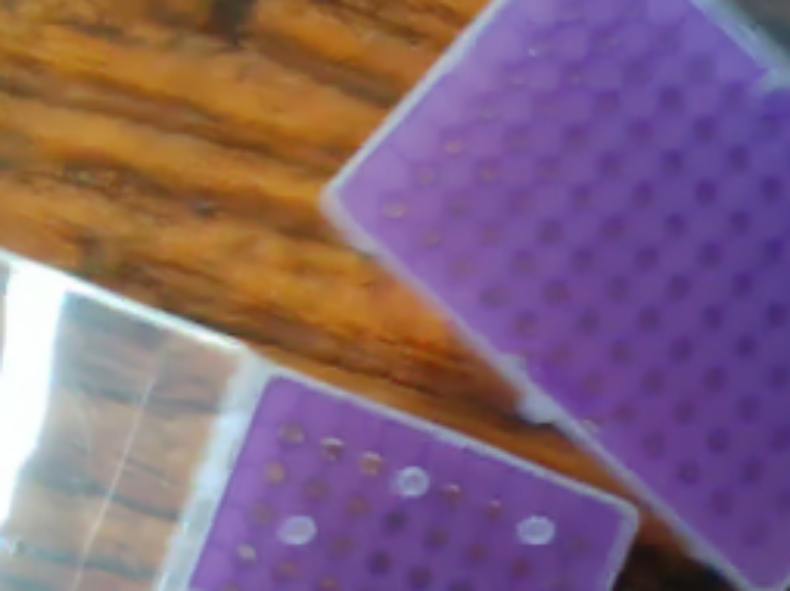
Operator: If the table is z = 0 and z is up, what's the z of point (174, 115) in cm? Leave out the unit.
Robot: 0
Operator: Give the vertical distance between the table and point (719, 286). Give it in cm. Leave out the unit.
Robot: 4
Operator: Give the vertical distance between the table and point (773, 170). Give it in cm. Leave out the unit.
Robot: 4
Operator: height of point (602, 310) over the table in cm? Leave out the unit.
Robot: 4
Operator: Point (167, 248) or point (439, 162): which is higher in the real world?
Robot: point (439, 162)
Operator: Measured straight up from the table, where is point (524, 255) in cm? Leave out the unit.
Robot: 4
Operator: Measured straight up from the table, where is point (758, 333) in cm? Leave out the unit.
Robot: 4
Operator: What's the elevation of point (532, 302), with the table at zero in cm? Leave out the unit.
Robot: 4
